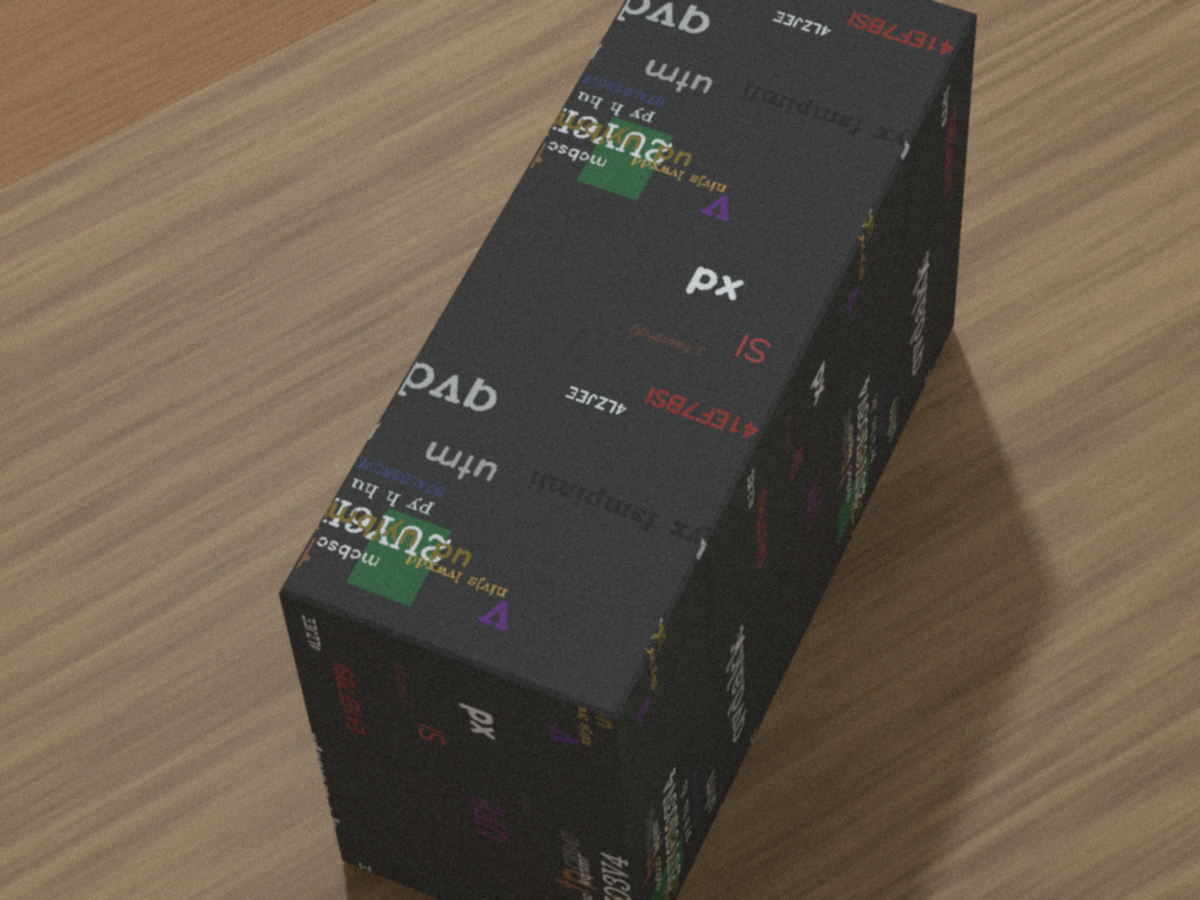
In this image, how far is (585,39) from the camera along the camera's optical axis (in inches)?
28.99

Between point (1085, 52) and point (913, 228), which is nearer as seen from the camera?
point (913, 228)

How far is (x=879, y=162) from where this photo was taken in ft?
1.93

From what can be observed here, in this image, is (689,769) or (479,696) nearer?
(479,696)

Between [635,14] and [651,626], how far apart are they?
0.13 meters

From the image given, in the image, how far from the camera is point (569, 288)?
57.7 cm

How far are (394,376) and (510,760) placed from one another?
148 mm

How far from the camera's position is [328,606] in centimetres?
54.4

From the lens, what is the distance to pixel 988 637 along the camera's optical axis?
25.52 inches

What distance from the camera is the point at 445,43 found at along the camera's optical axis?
0.74 metres

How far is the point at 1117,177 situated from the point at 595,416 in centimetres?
19.1

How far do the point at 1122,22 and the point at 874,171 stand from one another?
16.5 cm

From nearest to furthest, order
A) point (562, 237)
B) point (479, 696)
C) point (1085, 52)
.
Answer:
point (479, 696) < point (562, 237) < point (1085, 52)

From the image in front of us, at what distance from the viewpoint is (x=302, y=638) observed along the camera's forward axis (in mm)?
556

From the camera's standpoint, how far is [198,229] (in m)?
0.71

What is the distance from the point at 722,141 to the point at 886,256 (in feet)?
0.12

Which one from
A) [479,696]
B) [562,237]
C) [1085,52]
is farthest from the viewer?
[1085,52]

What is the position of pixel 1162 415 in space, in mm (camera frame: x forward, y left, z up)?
(675, -113, 7)

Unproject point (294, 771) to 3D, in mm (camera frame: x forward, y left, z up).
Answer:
(639, 58, -61)

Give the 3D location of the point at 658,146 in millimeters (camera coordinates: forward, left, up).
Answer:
(593, -10, 54)

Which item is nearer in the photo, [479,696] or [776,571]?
[479,696]

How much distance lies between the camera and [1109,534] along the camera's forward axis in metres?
0.66

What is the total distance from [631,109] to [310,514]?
0.12 metres
